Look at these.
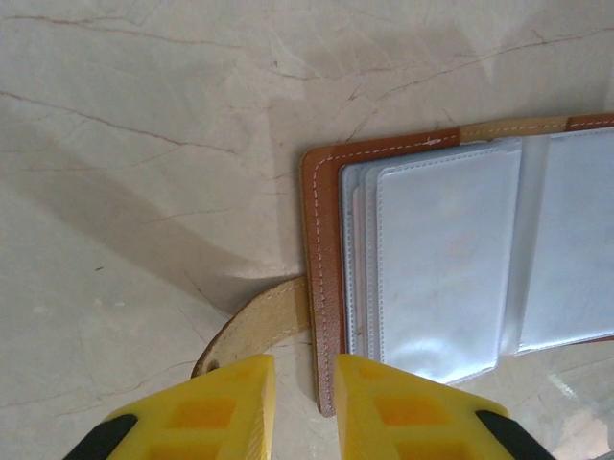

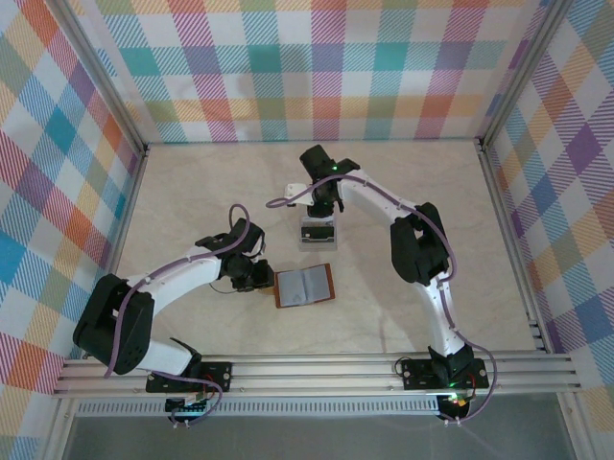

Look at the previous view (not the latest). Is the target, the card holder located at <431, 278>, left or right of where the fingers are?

Right.

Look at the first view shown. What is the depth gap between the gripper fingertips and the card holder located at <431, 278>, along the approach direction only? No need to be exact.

2 inches.

